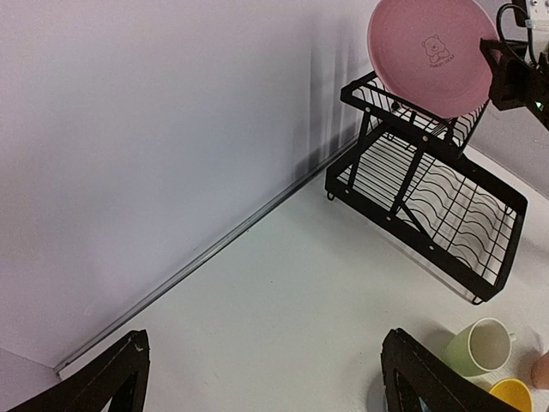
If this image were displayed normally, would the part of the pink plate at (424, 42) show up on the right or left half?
right
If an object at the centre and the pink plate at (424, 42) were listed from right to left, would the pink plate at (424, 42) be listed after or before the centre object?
before
